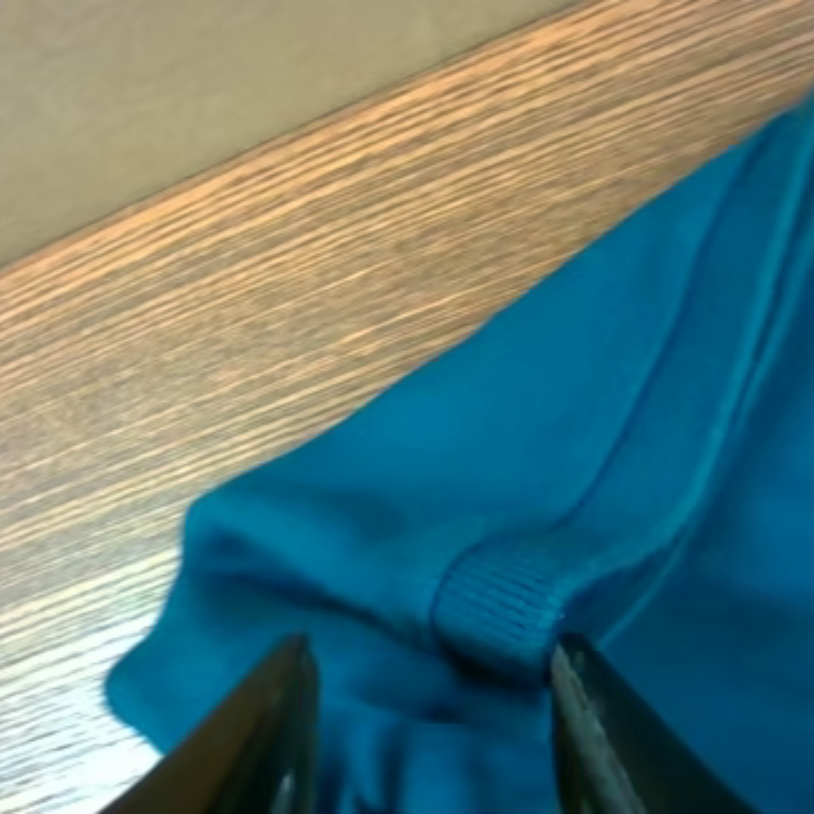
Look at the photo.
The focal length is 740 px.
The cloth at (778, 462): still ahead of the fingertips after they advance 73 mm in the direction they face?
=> No
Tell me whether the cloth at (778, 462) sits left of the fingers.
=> No
